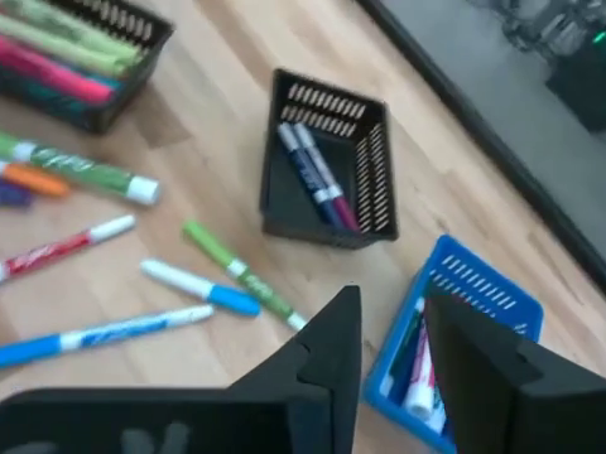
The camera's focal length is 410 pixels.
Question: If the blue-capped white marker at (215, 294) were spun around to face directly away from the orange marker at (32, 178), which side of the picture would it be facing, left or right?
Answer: right

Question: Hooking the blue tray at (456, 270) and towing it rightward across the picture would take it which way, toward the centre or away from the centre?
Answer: away from the centre

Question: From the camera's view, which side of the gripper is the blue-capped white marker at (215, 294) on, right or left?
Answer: left

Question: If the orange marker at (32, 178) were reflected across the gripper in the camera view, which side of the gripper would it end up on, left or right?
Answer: right

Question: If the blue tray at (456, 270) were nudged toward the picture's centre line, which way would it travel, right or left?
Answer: left

